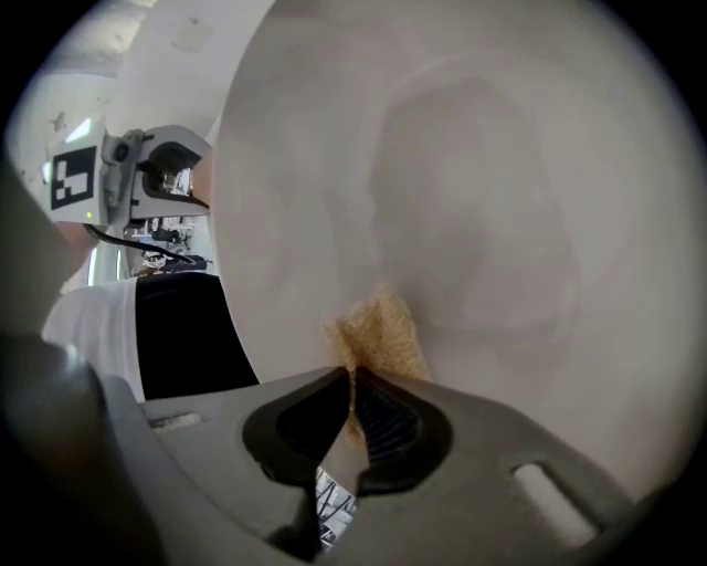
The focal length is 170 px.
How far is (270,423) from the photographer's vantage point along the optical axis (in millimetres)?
44

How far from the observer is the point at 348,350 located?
0.112m

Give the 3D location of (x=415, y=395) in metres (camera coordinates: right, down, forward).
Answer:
(0.028, 0.051, 0.065)

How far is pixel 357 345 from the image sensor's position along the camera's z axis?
113mm

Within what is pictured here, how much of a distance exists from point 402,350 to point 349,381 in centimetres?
4.2

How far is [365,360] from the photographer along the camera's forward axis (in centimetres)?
10.9

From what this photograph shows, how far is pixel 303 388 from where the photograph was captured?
0.074m

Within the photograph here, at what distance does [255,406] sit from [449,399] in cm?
8.0

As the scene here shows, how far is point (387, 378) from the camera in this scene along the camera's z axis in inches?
3.46

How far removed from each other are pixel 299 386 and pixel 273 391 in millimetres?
14

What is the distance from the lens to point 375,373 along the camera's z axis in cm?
9.7

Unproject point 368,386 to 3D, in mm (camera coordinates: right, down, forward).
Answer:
(9, 63, 91)

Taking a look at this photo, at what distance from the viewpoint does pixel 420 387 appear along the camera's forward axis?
7.2 centimetres
